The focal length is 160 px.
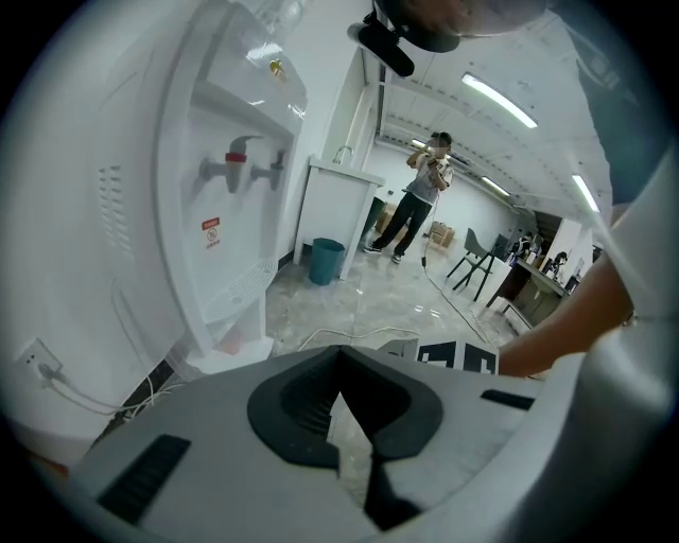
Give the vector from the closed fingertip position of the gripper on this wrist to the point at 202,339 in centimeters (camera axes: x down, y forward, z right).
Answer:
(5.4, 7.4, -20.3)

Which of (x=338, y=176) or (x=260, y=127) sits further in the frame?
(x=338, y=176)

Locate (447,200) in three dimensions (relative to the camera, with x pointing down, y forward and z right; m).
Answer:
(-2.129, 4.271, 3.589)

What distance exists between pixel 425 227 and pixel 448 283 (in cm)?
357.1

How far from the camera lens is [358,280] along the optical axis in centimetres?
135.7

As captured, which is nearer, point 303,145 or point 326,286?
point 303,145

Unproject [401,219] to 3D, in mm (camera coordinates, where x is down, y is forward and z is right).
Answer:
(-600, 1842, 825)

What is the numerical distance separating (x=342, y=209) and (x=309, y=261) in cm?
55.0

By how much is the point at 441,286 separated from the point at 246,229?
2107 millimetres

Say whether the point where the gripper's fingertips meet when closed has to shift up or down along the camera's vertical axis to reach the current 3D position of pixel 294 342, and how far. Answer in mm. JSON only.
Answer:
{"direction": "down", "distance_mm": 298}

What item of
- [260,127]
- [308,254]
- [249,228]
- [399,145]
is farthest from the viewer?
[399,145]

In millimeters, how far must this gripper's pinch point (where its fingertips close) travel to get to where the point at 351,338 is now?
782

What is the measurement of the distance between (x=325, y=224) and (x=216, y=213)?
97.7 centimetres

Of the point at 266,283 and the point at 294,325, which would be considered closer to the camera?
the point at 266,283

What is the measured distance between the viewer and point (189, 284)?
14.9 cm

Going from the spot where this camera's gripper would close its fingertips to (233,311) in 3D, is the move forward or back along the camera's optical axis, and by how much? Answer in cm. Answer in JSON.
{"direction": "forward", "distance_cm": 12.0}

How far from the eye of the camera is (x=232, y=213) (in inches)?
9.19

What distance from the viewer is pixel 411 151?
388.9 cm

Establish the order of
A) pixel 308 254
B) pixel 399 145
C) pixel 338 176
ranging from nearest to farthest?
1. pixel 338 176
2. pixel 308 254
3. pixel 399 145

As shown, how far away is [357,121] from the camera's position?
2.05 m

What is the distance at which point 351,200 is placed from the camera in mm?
1029

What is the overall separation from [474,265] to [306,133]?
216.9 cm

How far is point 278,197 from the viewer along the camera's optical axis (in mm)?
328

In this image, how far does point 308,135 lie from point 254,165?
82.6 cm

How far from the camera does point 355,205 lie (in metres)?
1.04

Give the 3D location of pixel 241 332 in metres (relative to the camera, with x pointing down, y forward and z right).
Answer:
(0.235, 0.508, -0.336)

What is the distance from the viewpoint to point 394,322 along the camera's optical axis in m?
1.00
